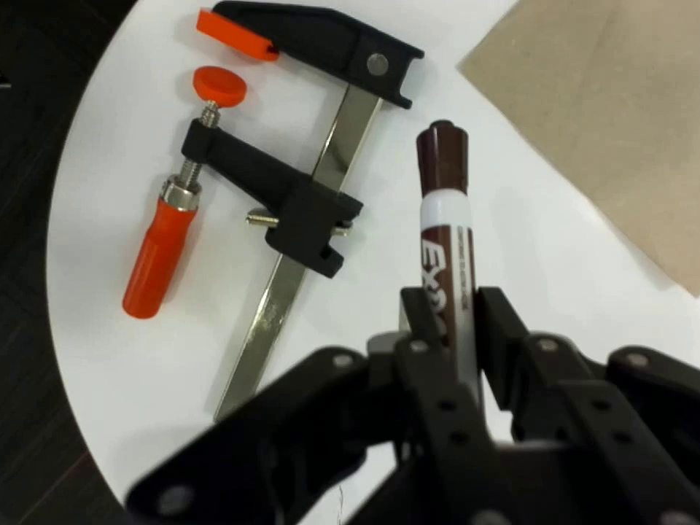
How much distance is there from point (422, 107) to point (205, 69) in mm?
107

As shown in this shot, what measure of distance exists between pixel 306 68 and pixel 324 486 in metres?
0.208

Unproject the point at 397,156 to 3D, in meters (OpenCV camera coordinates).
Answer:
(0.024, -0.054, 0.273)

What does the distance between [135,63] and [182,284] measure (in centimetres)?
12.5

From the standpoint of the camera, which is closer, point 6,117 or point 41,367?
point 6,117

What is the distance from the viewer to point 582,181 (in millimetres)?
262

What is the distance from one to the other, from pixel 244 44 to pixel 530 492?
0.746 ft

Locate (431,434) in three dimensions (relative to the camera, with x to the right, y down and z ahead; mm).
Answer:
(14, 29, 89)

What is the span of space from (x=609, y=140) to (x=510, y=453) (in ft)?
0.680

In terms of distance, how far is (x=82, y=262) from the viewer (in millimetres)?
329

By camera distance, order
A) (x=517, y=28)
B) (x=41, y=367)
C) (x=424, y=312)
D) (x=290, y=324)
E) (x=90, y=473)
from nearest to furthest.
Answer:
(x=424, y=312)
(x=517, y=28)
(x=290, y=324)
(x=41, y=367)
(x=90, y=473)

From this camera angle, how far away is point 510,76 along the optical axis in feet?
0.820

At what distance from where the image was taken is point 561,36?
24.0cm

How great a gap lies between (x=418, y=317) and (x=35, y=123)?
3.915 feet

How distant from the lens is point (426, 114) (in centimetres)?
26.3

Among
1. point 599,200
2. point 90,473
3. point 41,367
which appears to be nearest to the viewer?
point 599,200

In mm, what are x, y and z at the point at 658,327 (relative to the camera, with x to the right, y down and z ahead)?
(164, 35, 284)

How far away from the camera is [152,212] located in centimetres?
30.9

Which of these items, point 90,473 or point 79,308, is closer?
point 79,308

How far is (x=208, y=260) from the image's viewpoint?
31.4cm

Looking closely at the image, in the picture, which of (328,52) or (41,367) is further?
(41,367)

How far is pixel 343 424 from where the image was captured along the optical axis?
117mm

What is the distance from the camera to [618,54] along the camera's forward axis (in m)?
0.239
